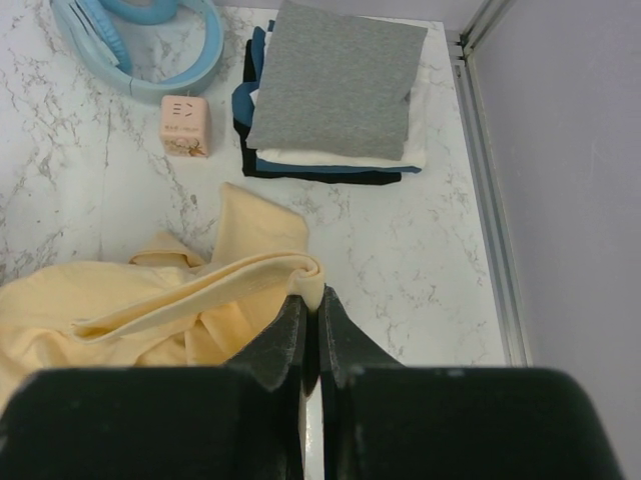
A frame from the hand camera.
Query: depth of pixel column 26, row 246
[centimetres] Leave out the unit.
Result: 46.4
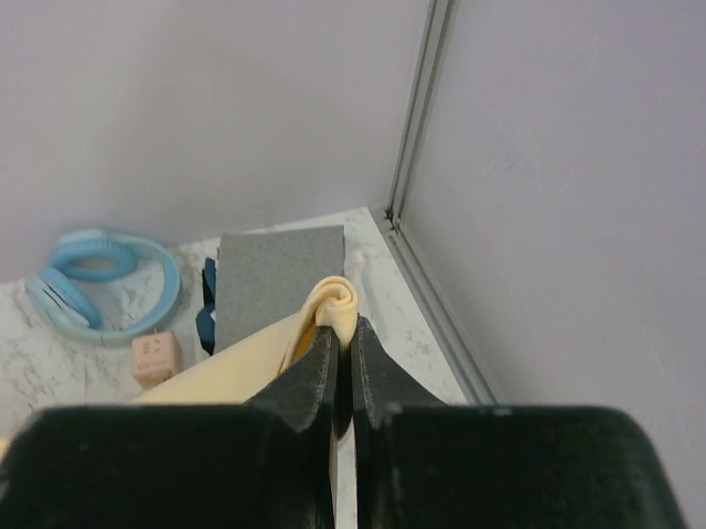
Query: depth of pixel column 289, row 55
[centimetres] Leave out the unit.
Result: 56.6
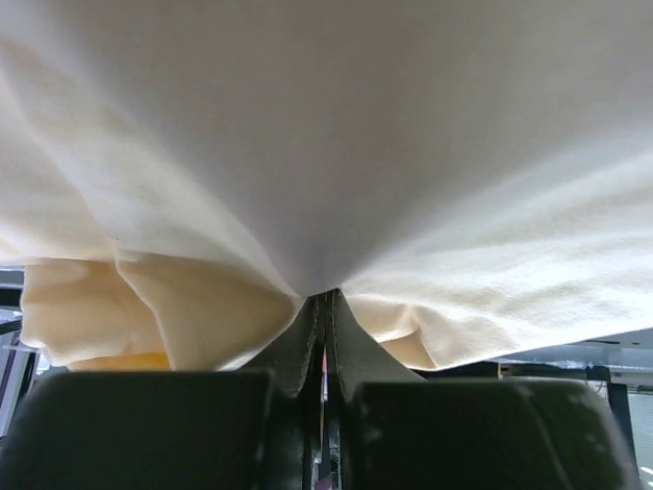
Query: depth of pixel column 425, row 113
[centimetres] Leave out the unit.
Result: 7.0
